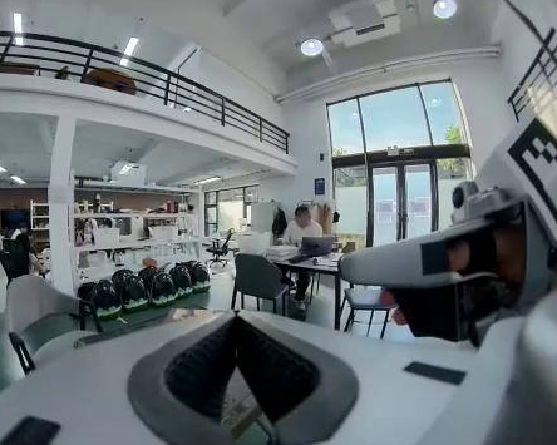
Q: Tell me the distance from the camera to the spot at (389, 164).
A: 14.6 feet
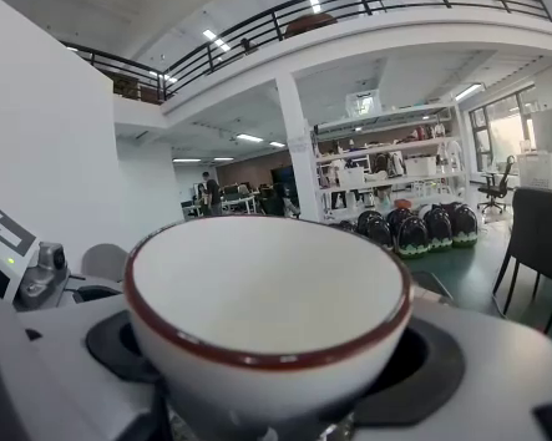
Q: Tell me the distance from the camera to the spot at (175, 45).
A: 13.1 feet
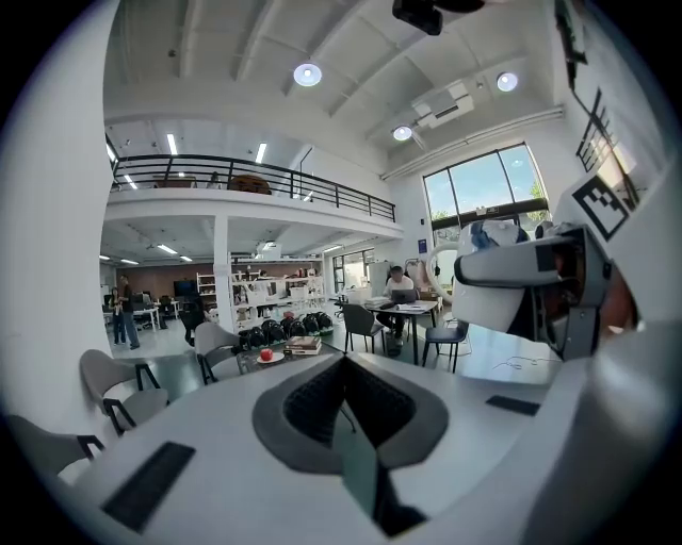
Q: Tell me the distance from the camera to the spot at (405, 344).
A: 7.6 feet
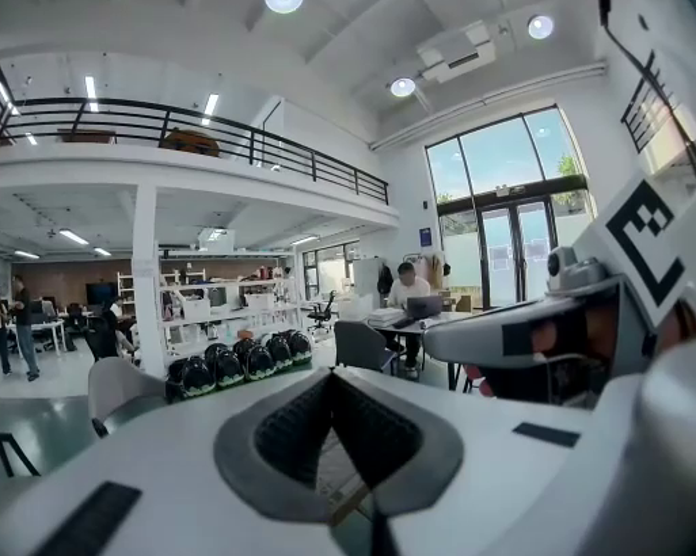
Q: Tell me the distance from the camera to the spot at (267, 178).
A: 8.5 feet
